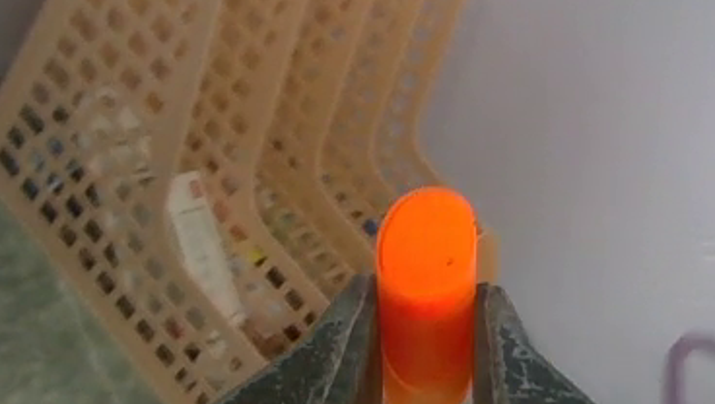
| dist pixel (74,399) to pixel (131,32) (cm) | 22.1 |
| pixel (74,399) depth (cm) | 52.8 |
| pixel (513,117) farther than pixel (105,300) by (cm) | 25.9 |
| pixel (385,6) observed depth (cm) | 74.4 |
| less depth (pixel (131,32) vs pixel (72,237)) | pixel (131,32) |
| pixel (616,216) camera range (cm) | 79.4 |
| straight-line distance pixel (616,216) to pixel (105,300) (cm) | 47.4 |
